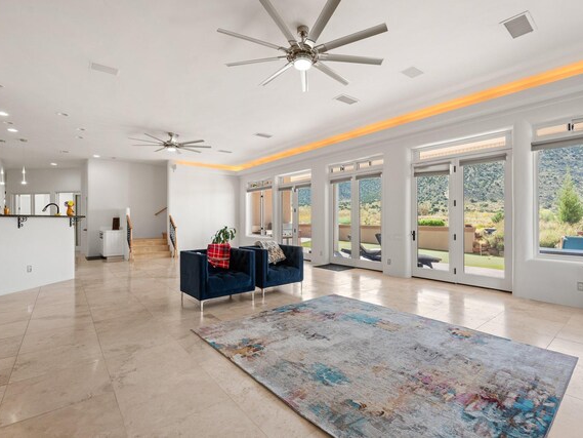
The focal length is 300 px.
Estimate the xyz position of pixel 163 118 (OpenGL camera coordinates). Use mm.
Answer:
(-2780, 2185, -6545)

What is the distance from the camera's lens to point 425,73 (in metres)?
4.42

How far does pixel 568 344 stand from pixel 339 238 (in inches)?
223

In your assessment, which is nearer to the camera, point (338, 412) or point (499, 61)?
point (338, 412)

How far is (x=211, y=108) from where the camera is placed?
5973mm

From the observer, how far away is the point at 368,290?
5.39 meters

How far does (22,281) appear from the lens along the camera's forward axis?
5598mm

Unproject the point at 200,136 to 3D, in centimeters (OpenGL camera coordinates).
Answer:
(-244, 220, -805)

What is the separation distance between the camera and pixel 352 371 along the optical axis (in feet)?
8.36

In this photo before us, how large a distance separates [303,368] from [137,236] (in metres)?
10.8

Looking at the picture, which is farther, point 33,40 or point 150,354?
point 33,40

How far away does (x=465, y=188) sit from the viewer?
576cm

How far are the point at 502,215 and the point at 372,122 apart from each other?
128 inches

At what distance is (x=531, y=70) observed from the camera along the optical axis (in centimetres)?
425

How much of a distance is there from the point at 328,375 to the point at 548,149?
197 inches

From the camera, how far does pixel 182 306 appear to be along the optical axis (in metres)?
4.55

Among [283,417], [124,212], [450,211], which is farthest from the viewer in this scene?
[124,212]

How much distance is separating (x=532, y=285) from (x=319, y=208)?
5211 mm

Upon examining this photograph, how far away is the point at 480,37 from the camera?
353 cm

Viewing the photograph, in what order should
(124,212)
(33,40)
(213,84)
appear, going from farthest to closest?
1. (124,212)
2. (213,84)
3. (33,40)

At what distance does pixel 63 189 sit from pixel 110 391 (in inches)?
503

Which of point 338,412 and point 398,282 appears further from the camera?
point 398,282

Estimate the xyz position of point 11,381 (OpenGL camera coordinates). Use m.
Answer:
(-2.29, -1.33, -2.50)
